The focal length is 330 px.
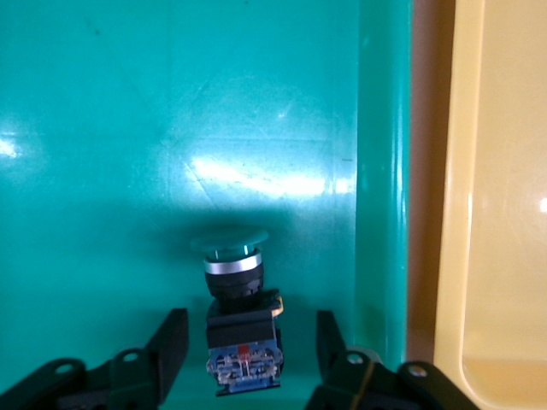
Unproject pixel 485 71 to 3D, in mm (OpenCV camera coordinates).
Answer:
(121, -78, 189)

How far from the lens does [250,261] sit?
0.158m

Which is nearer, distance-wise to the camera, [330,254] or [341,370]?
[341,370]

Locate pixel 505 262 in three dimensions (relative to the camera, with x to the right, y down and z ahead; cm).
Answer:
(13.5, 3.3, 19.2)

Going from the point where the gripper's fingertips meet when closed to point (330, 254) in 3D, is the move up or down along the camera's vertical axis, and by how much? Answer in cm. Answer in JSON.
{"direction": "up", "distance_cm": 3.3}

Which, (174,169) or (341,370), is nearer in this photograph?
(341,370)

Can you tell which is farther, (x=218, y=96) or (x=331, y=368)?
(x=218, y=96)

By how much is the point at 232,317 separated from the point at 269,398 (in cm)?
6.6

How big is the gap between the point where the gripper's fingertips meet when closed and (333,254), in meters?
0.059

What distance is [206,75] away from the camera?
18.2 cm

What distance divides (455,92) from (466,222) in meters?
0.064

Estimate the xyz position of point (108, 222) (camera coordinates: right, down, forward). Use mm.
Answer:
(-93, 9, 182)

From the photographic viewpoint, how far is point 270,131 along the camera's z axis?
0.185m

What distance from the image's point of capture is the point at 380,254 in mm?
172

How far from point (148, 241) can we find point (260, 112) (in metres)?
0.095

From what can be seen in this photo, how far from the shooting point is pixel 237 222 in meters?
0.185

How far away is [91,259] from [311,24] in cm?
17.9

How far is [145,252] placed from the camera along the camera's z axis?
0.183m

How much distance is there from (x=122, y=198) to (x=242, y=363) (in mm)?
108

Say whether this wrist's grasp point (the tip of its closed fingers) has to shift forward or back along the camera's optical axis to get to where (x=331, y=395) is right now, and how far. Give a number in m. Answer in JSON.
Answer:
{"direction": "back", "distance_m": 0.075}

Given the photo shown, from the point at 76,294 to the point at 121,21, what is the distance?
152 millimetres

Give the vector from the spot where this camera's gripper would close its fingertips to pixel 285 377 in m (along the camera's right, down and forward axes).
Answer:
(0.016, 0.038, 0.024)

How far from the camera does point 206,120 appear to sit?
0.183m

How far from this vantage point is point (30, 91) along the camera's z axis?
0.178m

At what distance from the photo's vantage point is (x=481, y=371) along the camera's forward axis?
183 mm
